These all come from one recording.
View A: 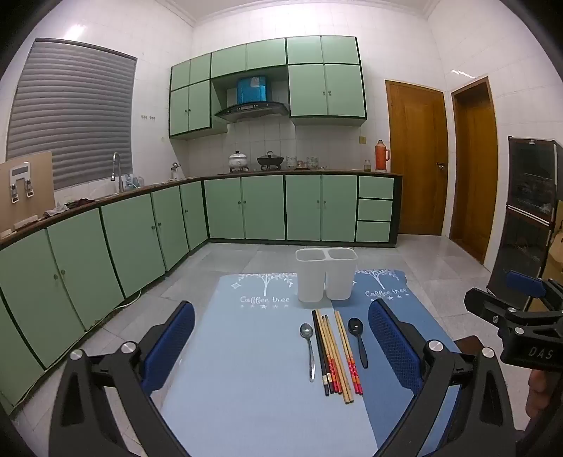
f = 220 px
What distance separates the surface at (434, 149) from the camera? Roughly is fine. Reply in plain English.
Looks like 2.1 m.
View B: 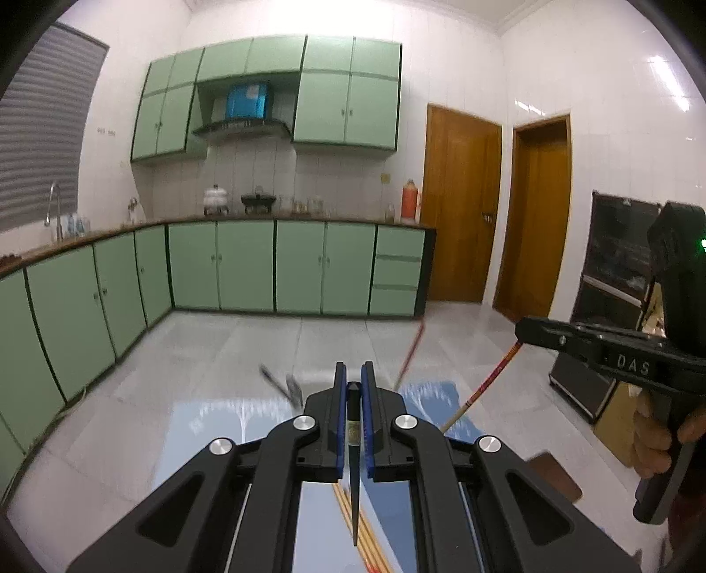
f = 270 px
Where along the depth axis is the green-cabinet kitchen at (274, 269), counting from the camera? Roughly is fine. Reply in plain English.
Estimated at 2.0 m.
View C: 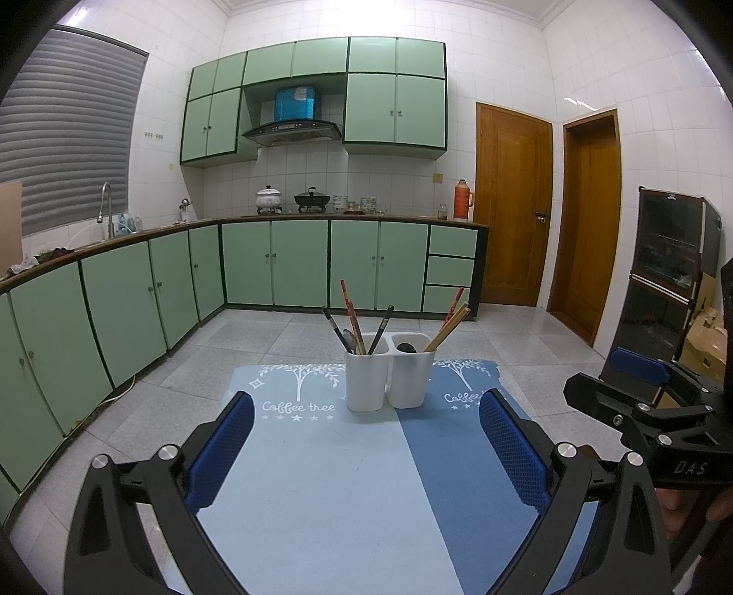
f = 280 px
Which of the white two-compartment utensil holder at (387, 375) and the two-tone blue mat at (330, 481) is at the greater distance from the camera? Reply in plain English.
Looks like the white two-compartment utensil holder.
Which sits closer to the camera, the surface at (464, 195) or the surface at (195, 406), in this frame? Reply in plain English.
The surface at (195, 406).
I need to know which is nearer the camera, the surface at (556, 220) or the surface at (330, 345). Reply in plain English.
The closer one is the surface at (330, 345).
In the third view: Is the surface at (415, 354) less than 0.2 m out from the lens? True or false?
False.
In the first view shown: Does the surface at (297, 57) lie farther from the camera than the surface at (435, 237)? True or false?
False.
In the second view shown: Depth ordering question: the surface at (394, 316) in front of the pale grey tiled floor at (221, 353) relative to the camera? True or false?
False.
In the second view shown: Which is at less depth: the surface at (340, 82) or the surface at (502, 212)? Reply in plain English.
Should be the surface at (340, 82).
